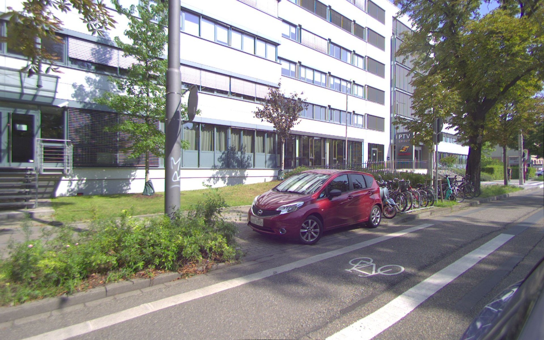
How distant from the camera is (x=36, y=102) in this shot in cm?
1179

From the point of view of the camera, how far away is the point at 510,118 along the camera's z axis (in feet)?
66.3

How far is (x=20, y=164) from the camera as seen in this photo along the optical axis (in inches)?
454

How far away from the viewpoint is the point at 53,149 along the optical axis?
40.0 feet

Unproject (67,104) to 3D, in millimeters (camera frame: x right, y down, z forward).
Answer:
(-8758, -2624, 12258)

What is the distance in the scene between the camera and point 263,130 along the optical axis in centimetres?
1952

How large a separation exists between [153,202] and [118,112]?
413 cm

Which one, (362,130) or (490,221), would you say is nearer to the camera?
(490,221)

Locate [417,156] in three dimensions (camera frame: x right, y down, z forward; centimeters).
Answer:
(1727, -116, 3257)

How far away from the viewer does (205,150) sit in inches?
659

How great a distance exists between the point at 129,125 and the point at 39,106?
4.88 meters

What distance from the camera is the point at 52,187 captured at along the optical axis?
1214 cm

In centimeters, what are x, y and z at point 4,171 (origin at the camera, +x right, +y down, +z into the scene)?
(-864, 15, 922)

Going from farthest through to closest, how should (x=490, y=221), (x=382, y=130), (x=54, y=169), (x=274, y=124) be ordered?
(x=382, y=130), (x=274, y=124), (x=54, y=169), (x=490, y=221)

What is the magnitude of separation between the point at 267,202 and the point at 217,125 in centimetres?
1228

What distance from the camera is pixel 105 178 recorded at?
44.0 ft

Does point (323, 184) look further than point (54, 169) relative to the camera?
No

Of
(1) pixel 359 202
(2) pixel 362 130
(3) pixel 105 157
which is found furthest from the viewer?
(2) pixel 362 130

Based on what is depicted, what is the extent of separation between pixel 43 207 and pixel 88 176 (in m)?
4.67

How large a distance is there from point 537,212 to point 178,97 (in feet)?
41.0

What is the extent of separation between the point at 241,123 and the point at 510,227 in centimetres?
1418

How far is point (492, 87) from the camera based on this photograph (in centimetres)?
1391
